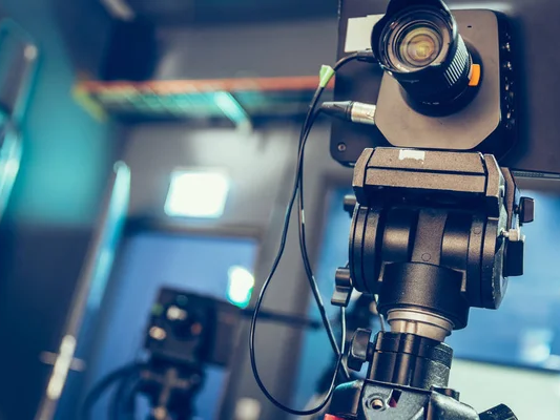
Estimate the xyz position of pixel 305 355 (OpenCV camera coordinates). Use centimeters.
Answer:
(10, 55, 228)

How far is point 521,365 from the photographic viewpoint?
192 centimetres

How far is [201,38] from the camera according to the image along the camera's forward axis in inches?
118

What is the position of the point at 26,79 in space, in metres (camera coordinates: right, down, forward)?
(-1.05, -0.54, 2.49)

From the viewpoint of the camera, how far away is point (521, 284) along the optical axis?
206cm

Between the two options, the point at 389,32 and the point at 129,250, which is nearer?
the point at 389,32

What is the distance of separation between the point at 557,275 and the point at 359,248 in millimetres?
1598

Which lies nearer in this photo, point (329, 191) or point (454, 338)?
point (454, 338)

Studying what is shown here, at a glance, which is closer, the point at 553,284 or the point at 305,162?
the point at 553,284

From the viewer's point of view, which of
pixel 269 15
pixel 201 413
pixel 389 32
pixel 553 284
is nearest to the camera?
pixel 389 32

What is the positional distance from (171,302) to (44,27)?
5.28 ft

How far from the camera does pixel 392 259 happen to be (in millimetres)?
688

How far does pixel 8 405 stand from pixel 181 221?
103cm

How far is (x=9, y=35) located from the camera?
2442mm

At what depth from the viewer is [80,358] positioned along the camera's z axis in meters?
1.99

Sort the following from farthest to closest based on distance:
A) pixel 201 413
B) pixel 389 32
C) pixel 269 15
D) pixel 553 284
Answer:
pixel 269 15, pixel 201 413, pixel 553 284, pixel 389 32

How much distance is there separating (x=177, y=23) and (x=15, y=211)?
49.6 inches

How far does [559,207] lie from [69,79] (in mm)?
2150

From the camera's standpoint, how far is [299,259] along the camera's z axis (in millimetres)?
2391

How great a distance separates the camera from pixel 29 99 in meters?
2.54

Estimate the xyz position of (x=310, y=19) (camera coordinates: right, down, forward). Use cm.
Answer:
(14, -87, 276)

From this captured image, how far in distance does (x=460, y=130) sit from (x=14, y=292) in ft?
7.35

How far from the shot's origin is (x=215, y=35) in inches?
117
